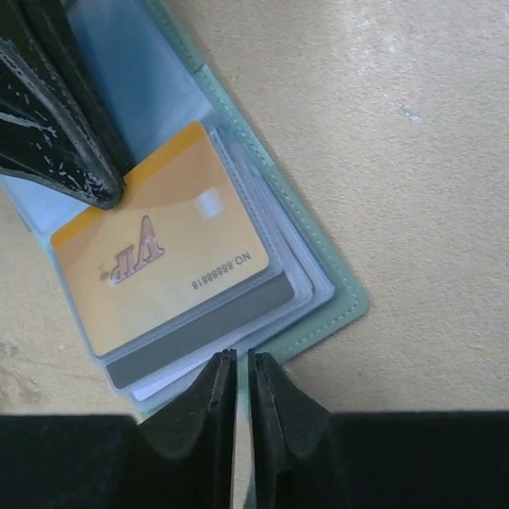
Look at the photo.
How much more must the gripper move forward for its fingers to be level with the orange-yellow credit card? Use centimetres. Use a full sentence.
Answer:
Projected onto the approach axis, the distance from the fingertips to the orange-yellow credit card comes to 4 cm.
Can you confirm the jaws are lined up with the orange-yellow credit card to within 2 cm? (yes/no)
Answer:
No
